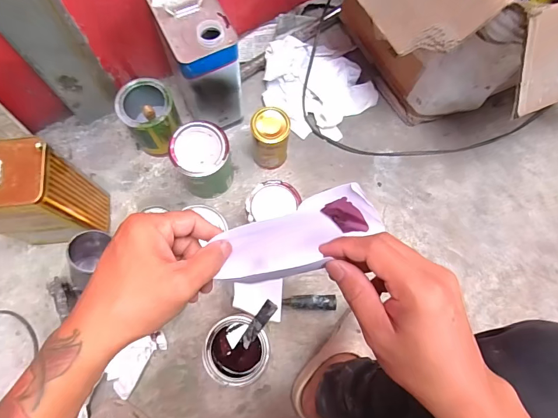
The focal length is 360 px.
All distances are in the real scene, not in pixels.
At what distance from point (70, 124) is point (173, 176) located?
0.860ft

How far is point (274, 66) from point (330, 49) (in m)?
0.150

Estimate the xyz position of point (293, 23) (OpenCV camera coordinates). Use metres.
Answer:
(0.032, -0.424, 0.836)

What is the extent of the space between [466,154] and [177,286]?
751 mm

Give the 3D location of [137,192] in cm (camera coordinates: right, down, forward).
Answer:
(-29.8, -3.5, 75.2)

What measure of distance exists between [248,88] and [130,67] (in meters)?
0.253

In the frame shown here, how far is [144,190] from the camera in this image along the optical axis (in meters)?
0.754

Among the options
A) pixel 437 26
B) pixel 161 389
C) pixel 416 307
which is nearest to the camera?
pixel 416 307

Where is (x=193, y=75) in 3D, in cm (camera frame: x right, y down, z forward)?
(-14.0, -21.7, 58.3)

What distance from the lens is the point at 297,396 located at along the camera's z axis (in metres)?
0.638

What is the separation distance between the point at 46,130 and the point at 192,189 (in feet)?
1.165

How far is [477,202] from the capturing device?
772mm

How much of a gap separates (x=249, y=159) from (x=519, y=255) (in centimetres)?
57.3

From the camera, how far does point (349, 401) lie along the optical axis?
19.34 inches

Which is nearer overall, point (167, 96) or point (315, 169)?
point (167, 96)

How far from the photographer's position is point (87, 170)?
760 millimetres

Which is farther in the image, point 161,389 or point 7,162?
point 161,389

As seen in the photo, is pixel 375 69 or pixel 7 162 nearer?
pixel 7 162

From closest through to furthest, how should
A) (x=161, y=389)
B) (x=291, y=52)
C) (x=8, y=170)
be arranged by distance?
(x=8, y=170), (x=161, y=389), (x=291, y=52)

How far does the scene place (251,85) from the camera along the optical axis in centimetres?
82.8

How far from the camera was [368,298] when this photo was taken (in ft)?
0.846

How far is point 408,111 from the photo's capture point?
2.647ft

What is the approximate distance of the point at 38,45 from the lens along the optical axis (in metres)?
0.558
